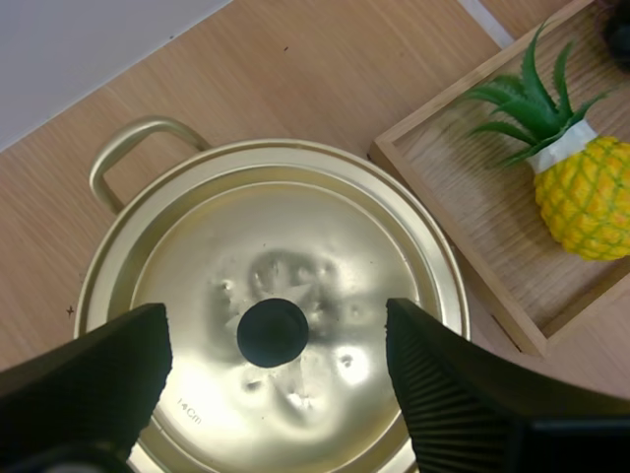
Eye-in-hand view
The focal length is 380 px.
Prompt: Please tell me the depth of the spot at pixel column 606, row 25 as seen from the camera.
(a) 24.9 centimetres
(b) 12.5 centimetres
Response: a

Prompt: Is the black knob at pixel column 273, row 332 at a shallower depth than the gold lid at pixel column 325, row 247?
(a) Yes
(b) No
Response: a

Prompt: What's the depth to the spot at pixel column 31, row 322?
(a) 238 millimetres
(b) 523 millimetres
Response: a

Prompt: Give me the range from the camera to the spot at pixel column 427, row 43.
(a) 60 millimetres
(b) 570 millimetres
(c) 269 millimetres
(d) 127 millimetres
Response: c

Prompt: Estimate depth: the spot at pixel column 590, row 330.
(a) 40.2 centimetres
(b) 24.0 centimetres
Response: b

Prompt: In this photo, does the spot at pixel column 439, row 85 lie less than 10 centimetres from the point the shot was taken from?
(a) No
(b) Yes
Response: a

